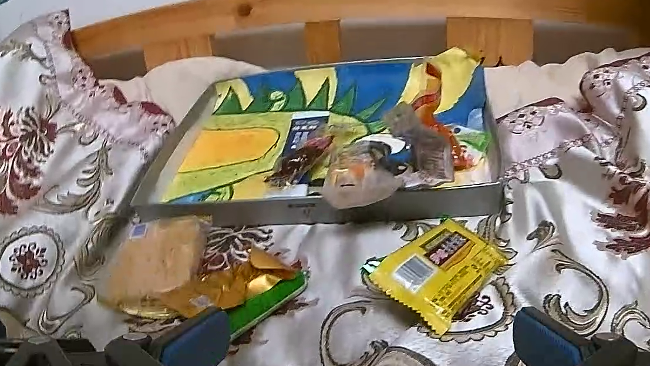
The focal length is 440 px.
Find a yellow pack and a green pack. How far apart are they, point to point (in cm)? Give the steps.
Yellow pack: pixel (440, 267), depth ≈ 25.9 cm
Green pack: pixel (267, 302), depth ≈ 29.3 cm
Difference in the image plane ≈ 11.7 cm
Depth difference = 29.3 - 25.9 = 3.4 cm
Distance = sqrt(difference in the image plane^2 + depth difference^2) = sqrt(11.7^2 + 3.4^2) = 12.2 cm
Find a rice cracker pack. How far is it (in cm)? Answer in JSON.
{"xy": [155, 258], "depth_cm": 32.4}
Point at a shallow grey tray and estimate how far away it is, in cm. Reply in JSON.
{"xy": [226, 208], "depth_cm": 38.0}
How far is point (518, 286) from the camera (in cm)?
25.3
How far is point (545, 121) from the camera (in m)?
0.410
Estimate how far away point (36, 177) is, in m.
0.410
